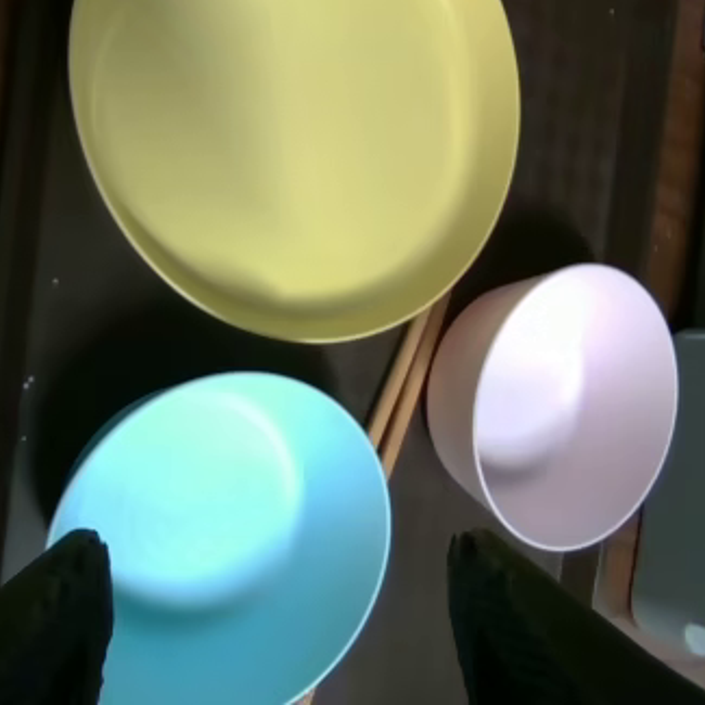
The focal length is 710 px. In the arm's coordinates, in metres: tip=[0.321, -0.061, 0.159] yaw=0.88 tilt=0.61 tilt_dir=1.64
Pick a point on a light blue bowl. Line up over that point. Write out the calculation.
Light blue bowl: at (228, 491)
Going straight down, the gripper lands at: (55, 387)
Error right in the picture ≈ 0.063 m
Error up in the picture ≈ -0.043 m
Picture right, in the arm's axes = (cos(yaw), sin(yaw)) = (cos(0.88), sin(0.88)) = (0.637, 0.771)
Picture up, in the arm's axes = (-sin(yaw), cos(yaw)) = (-0.771, 0.637)
Move = error right * picture right + error up * picture up = 0.063 * (0.637, 0.771) + (-0.043) * (-0.771, 0.637) = (0.073, 0.021) m
Target = tip + move = (0.321, -0.061) + (0.073, 0.021) = (0.394, -0.040) m
Distance to move = sqrt(0.073^2 + 0.021^2) = 0.076 m
Lined up before the move (within 0.02 m)? 0.076 >= 0.02, so no
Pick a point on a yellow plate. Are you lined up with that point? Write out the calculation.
Yellow plate: at (296, 79)
Going straight down, the gripper lands at: (55, 387)
Error right in the picture ≈ 0.088 m
Error up in the picture ≈ 0.115 m
Picture right, in the arm's axes = (cos(yaw), sin(yaw)) = (cos(0.88), sin(0.88)) = (0.637, 0.771)
Picture up, in the arm's axes = (-sin(yaw), cos(yaw)) = (-0.771, 0.637)
Move = error right * picture right + error up * picture up = 0.088 * (0.637, 0.771) + 0.115 * (-0.771, 0.637) = (-0.033, 0.141) m
Target = tip + move = (0.321, -0.061) + (-0.033, 0.141) = (0.288, 0.080) m
Distance to move = sqrt((-0.033)^2 + 0.141^2) = 0.145 m
Lined up (within 0.02 m)? 0.145 >= 0.02, so no
